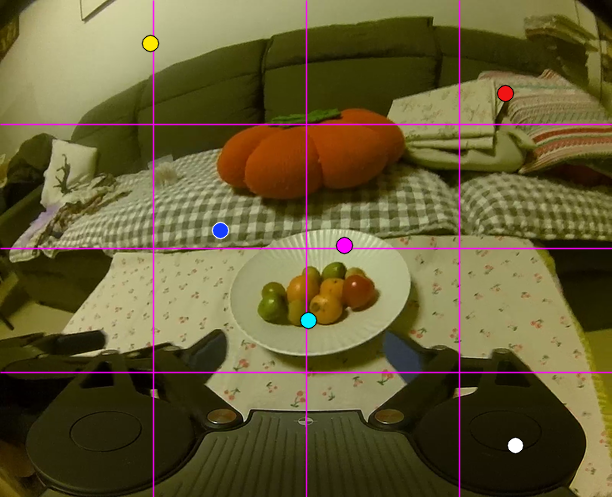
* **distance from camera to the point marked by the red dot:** 16.9 in
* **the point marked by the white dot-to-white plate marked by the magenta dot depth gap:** 13.7 in
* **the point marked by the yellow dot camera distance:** 34.4 in
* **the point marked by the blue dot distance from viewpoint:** 18.7 in
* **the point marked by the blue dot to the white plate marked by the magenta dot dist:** 8.7 in
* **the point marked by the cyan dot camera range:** 12.0 in
